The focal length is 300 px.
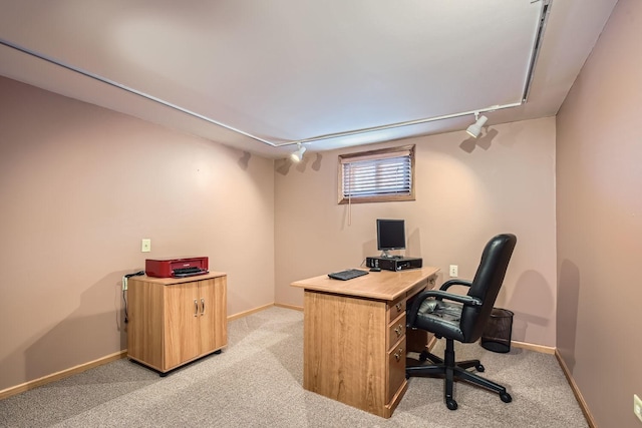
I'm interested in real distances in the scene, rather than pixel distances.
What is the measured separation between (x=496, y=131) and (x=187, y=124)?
3.21 metres

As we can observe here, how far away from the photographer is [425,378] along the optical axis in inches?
93.0

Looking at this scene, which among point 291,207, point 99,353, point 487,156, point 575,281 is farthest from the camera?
point 291,207

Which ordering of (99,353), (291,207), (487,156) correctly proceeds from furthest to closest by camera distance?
(291,207)
(487,156)
(99,353)

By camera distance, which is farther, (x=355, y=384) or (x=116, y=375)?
(x=116, y=375)

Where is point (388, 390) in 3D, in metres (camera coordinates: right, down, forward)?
(0.43, 1.12, 1.88)

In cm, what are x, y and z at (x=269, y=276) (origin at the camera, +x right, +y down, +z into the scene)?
(-77, 93, 446)

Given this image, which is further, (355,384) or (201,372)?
(201,372)

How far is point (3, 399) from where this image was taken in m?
2.07

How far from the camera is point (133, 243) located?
2867mm

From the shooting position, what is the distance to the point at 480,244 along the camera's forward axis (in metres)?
3.12

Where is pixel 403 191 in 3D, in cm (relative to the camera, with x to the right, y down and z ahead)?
(100, -27, 357)

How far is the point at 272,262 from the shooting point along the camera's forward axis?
4.53 m

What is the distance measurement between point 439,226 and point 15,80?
393 cm

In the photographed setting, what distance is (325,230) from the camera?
4.10m

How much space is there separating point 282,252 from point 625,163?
3.78m

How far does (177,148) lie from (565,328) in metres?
4.03

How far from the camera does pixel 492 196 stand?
3.08m

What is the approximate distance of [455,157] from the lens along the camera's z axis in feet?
10.7

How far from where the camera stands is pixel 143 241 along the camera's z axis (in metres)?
2.95

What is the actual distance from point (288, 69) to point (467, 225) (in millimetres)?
2406

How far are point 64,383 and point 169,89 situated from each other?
2405mm
